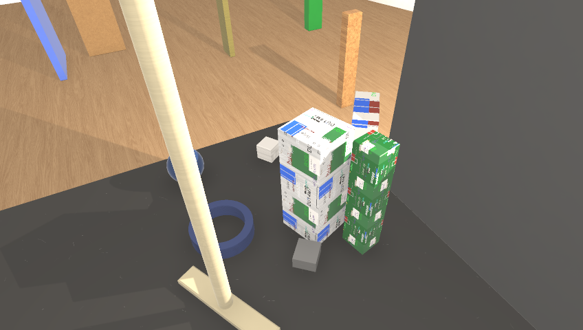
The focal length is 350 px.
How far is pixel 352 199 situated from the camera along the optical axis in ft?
1.611

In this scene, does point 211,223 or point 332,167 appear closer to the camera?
point 211,223

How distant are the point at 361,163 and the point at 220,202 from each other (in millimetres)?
267

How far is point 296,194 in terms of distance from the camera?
20.16 inches

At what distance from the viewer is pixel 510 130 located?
69.4cm

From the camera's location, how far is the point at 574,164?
23.93 inches

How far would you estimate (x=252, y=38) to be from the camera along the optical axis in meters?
2.800

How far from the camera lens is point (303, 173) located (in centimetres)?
47.2

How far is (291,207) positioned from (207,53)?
2.338 meters

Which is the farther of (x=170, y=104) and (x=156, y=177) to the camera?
(x=156, y=177)

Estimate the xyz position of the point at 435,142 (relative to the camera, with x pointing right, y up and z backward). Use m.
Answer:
(0.363, 0.056, -0.888)

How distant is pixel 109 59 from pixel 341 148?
103.86 inches

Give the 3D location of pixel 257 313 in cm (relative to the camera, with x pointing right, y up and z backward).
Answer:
(-4.4, -19.3, -45.9)

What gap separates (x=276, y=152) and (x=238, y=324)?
34.7 cm

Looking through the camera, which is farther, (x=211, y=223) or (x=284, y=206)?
(x=284, y=206)

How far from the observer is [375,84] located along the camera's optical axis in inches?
85.77

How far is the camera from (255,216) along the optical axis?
599 millimetres
